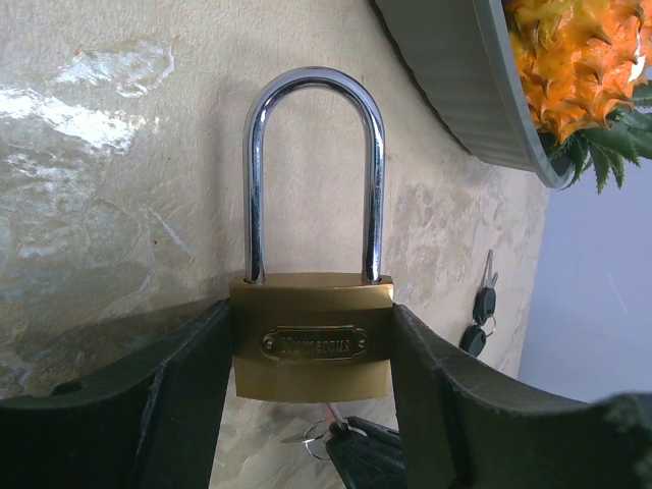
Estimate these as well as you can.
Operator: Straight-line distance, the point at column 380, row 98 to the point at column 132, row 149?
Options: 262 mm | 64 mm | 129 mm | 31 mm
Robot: 129 mm
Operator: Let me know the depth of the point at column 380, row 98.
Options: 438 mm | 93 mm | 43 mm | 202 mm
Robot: 202 mm
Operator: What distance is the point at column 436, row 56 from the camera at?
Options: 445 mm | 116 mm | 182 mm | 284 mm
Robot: 182 mm
